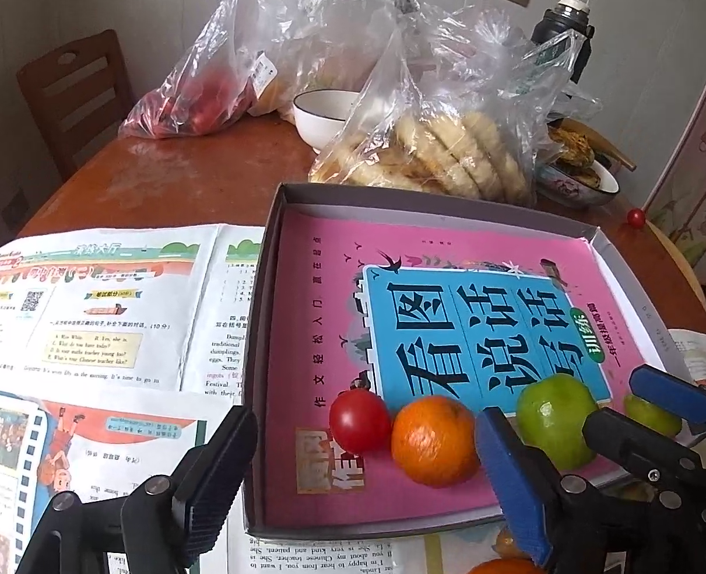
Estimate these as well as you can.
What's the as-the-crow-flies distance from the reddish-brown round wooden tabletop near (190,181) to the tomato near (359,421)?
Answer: 29.4 centimetres
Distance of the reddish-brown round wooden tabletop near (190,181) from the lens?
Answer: 32.3 centimetres
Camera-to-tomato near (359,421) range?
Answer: 14.3 centimetres
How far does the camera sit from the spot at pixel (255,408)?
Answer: 15.0 centimetres
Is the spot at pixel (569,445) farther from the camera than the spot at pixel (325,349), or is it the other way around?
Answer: The spot at pixel (325,349)
